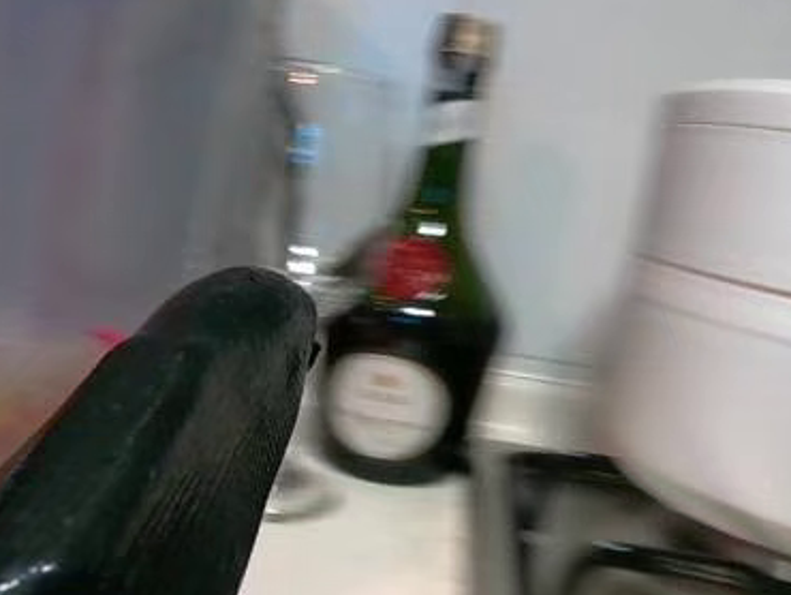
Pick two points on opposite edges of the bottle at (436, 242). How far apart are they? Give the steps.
True size ~ 24.8 cm
Opposite edges: (374, 481), (493, 27)
Size in pixels = sqrt((493 - 374)**2 + (481 - 27)**2) = 469 px
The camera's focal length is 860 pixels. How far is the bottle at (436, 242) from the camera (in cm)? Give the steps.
Depth = focal length * true size / size in pixels = 860 * 24.8 / 469 = 45.5 cm
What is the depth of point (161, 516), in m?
0.062
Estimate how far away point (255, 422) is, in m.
0.082
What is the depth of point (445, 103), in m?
0.462
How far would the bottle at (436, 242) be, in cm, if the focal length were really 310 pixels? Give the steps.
Depth = focal length * true size / size in pixels = 310 * 24.8 / 469 = 16.4 cm
